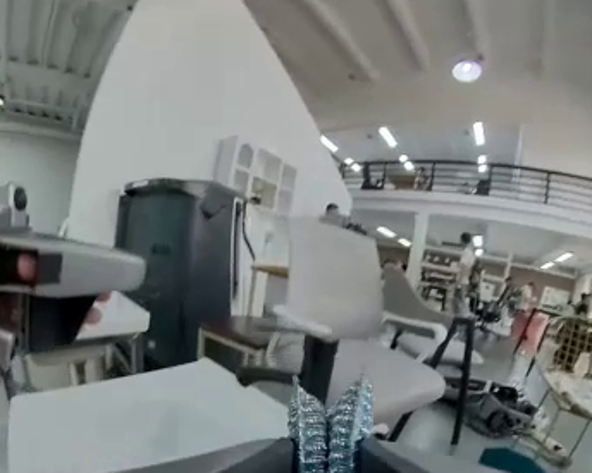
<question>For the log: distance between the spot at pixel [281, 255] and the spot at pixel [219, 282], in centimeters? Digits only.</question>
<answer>185.6</answer>
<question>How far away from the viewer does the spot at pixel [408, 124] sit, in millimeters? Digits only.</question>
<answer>5178</answer>
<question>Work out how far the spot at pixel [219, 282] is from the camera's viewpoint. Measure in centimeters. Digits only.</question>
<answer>129.1</answer>
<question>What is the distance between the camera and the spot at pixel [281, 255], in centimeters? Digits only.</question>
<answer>313.6</answer>
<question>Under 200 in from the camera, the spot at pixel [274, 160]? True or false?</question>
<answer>True.</answer>
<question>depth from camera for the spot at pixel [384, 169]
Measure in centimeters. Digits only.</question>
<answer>548.8</answer>
